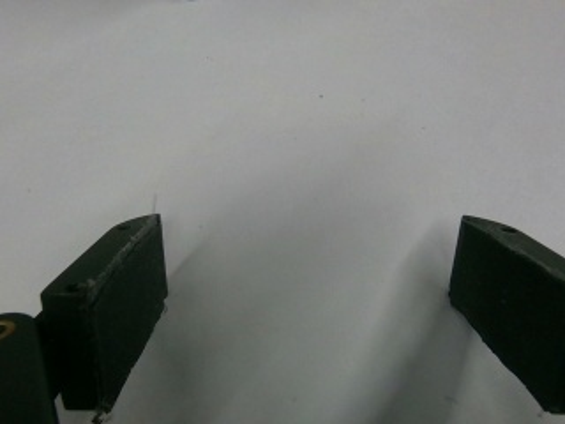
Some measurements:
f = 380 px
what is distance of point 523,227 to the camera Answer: 12.1 cm
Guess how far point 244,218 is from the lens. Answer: 12.2 cm
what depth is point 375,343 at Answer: 10.5 cm
